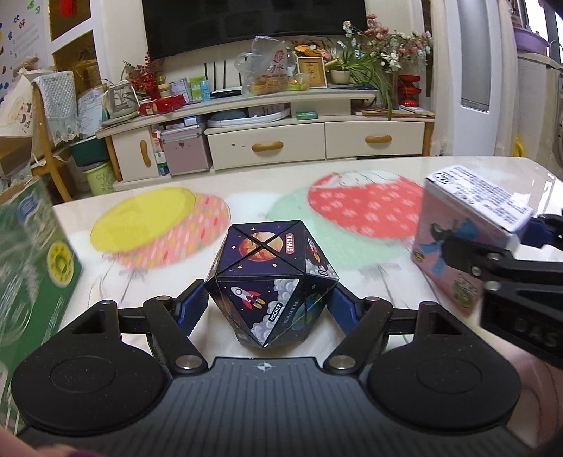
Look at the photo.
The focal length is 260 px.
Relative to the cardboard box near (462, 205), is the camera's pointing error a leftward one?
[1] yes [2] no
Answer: 1
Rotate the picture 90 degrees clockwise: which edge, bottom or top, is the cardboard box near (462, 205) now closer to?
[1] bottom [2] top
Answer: 1
